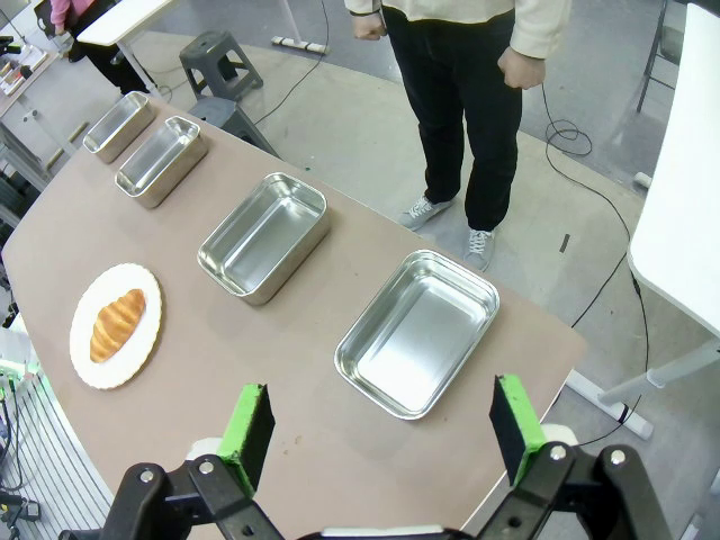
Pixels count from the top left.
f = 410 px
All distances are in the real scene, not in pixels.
Straight-line distance, the spot at column 522, row 258 to the spot at column 122, row 178: 134.9 centimetres.
The spot at column 441, row 114 and the spot at column 669, row 55 sit about 124.1 centimetres from each other.
The range from the camera to the spot at column 441, row 114 is 112.5 centimetres.
Behind the spot at column 630, row 437, at a greater camera distance, sits the spot at column 327, row 26, by 134.6 centimetres.
The camera depth at the spot at column 522, row 258 is 147.4 centimetres.
